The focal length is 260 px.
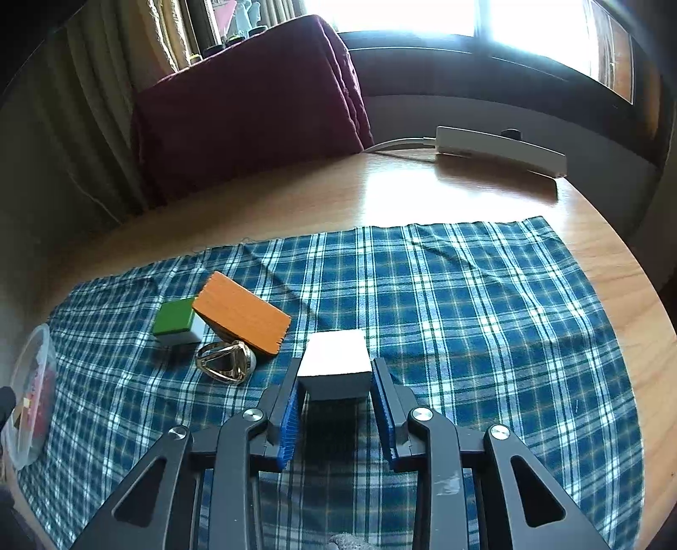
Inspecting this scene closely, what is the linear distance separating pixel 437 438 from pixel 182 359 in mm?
173

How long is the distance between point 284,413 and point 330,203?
219 mm

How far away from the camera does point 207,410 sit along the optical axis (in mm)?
133

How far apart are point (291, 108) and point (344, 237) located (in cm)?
24.9

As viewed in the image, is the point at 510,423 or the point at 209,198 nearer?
the point at 510,423

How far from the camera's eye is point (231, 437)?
0.07m

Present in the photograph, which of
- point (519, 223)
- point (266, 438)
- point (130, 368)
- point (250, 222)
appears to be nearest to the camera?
point (266, 438)

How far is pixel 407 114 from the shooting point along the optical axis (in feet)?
1.42

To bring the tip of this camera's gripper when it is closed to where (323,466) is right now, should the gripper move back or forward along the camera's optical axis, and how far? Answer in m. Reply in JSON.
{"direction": "back", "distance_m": 0.019}

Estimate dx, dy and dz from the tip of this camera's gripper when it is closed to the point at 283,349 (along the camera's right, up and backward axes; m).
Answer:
(-0.036, 0.004, -0.027)

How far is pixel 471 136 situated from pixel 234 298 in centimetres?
32.4

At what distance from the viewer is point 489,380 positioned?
0.394ft

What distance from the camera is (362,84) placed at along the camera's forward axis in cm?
40.1

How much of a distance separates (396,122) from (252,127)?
297mm

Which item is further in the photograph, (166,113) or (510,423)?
(166,113)

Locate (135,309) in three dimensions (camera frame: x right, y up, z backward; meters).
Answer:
(-0.206, -0.013, -0.202)

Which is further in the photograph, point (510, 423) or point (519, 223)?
point (519, 223)

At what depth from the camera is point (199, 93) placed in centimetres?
28.4

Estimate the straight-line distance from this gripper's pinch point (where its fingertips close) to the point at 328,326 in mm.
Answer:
38

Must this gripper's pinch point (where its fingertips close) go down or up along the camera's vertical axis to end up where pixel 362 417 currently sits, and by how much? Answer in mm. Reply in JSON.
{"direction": "down", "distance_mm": 25}

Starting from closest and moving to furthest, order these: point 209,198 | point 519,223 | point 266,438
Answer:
point 266,438 → point 519,223 → point 209,198

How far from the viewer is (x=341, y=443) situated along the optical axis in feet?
0.38

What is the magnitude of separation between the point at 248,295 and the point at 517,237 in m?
0.22

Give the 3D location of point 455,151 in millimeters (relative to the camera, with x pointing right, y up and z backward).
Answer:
(153, 192, -282)

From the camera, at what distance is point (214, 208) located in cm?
29.7

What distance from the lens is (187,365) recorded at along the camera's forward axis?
0.16m

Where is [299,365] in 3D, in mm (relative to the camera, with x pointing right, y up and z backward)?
(-18, -31, -112)
